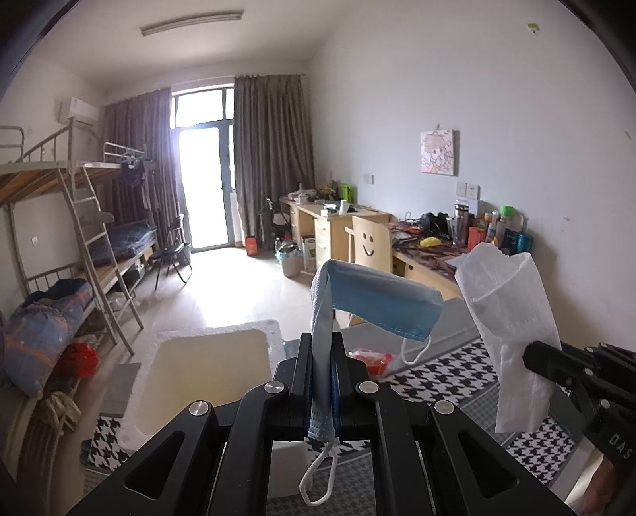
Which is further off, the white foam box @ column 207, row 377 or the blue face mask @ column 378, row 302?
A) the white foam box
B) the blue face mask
A
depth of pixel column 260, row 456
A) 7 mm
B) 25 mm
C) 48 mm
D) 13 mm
C
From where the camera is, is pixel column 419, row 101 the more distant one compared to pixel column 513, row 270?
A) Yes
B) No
A
